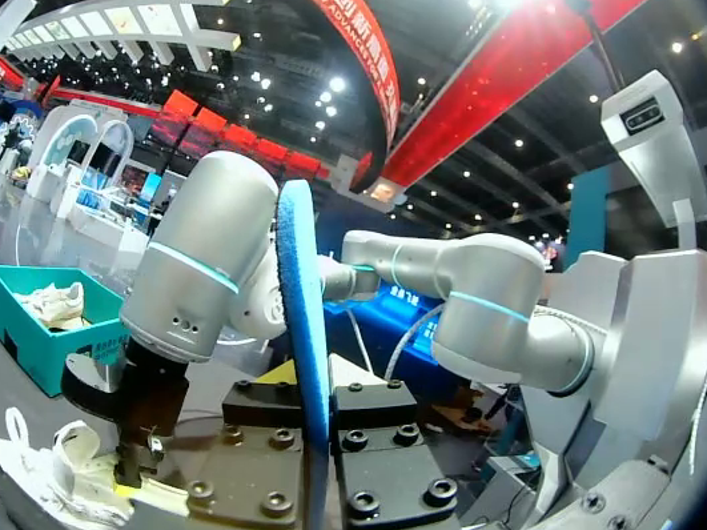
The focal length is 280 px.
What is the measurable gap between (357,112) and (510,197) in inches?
179.25

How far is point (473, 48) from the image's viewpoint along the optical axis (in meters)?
3.239

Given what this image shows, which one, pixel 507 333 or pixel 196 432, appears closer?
pixel 507 333

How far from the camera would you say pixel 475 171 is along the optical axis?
245.16 inches

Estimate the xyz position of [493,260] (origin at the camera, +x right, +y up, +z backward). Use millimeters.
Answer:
(166, 4, -306)

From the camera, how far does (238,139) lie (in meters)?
6.456

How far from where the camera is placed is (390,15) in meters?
3.158

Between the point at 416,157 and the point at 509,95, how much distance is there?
276.3cm

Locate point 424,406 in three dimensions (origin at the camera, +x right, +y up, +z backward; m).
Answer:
(0.932, -1.824, -3.235)

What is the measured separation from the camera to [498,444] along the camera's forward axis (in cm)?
177.6

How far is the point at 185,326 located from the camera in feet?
0.614

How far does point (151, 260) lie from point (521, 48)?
13.670 feet

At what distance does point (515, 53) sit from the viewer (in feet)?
7.947

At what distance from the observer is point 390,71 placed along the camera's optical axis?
4.033m

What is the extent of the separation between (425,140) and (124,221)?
6.089m

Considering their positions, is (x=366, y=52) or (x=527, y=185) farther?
(x=527, y=185)

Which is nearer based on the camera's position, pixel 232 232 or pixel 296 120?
pixel 232 232

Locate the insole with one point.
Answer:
(300, 321)
